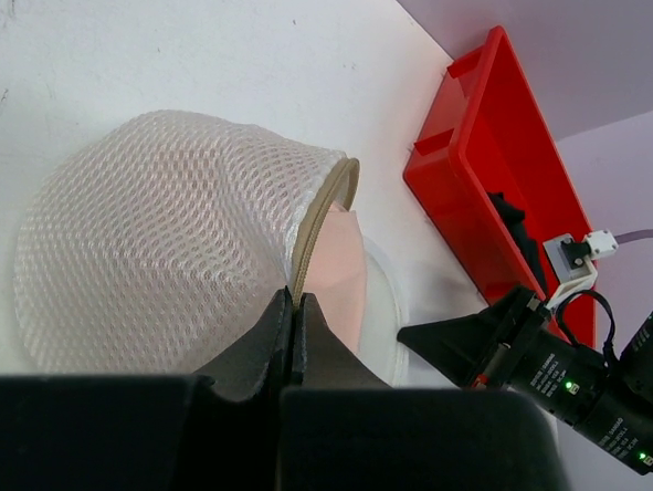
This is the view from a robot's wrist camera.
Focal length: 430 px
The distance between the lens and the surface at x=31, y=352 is 19.9 cm.
